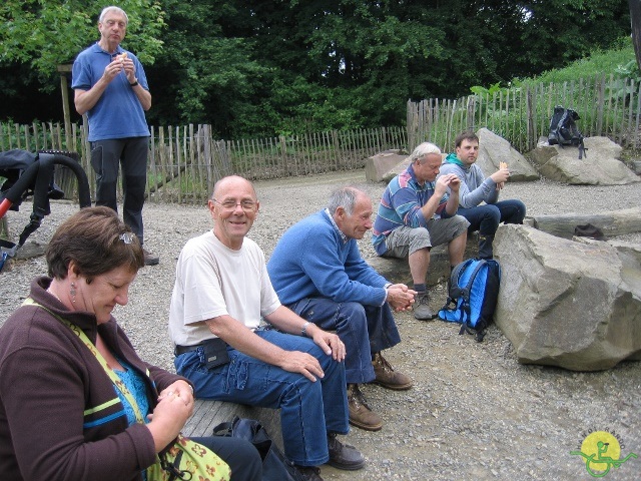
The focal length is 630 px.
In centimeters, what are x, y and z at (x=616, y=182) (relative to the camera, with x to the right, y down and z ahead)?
(469, -91, 998)

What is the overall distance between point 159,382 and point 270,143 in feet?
48.0

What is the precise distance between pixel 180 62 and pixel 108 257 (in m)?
16.9

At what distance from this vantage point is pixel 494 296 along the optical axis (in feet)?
15.5

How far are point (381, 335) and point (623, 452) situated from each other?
55.8 inches

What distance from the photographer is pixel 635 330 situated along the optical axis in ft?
13.3

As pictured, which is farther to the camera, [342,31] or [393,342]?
[342,31]

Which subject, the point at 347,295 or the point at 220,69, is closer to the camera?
the point at 347,295

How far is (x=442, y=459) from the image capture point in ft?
10.5

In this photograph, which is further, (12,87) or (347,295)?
(12,87)

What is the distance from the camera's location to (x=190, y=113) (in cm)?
1794

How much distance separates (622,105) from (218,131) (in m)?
11.7

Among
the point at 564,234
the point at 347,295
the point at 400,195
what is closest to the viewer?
the point at 347,295

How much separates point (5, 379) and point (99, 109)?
380cm

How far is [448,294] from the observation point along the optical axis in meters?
5.11

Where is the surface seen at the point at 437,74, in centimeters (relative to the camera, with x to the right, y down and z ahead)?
(378, -538, 2044)

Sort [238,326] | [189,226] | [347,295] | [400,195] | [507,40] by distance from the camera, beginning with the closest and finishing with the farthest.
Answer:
[238,326]
[347,295]
[400,195]
[189,226]
[507,40]

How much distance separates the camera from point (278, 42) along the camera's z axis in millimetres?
21156

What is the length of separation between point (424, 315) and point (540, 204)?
4.16m

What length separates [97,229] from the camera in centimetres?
163

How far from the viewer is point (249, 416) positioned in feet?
9.22

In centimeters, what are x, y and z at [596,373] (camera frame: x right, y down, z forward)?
(180, 86, 411)

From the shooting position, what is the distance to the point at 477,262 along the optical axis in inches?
192
